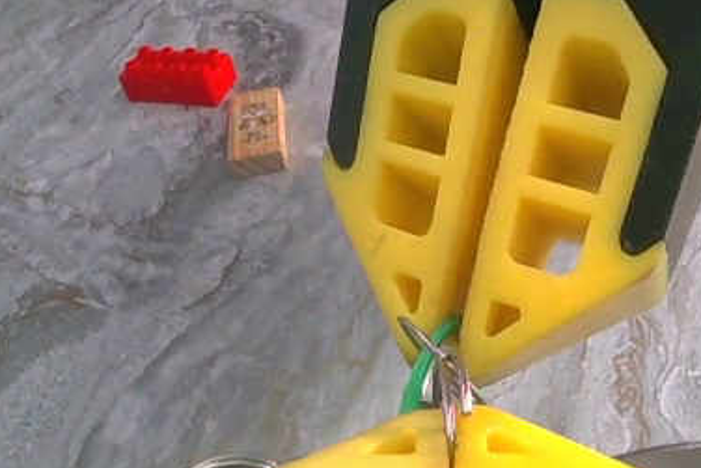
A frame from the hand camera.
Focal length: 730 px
estimated width of the red block at x=192, y=77:
4 centimeters
